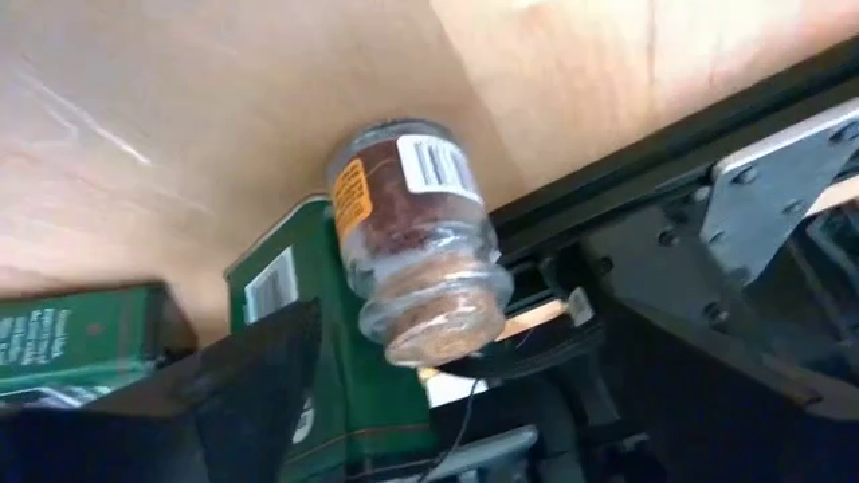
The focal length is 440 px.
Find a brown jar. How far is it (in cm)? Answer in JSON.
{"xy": [418, 242], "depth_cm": 10.3}
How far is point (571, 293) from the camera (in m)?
0.175
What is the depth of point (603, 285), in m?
0.160
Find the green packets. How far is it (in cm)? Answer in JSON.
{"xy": [356, 383], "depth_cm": 11.0}
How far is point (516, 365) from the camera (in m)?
0.156
